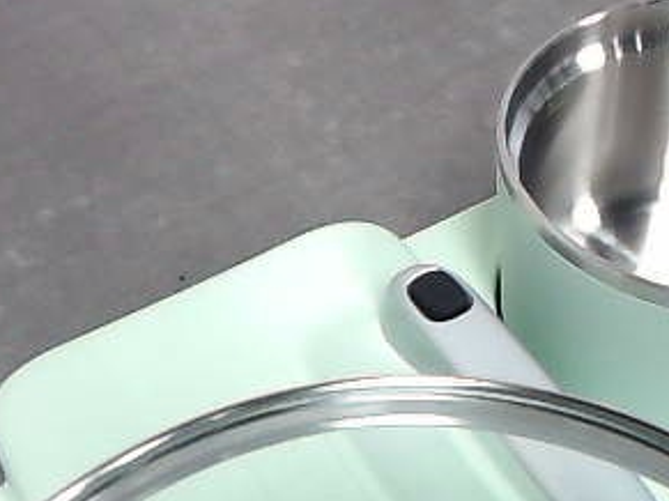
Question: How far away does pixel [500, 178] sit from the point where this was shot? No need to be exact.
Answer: 36 centimetres

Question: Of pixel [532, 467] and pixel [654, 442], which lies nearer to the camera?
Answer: pixel [654, 442]

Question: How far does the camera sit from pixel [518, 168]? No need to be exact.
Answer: 36 centimetres

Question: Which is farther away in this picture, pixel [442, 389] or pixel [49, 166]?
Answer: pixel [49, 166]

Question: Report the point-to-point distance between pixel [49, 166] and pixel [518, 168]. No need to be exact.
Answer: 31 centimetres

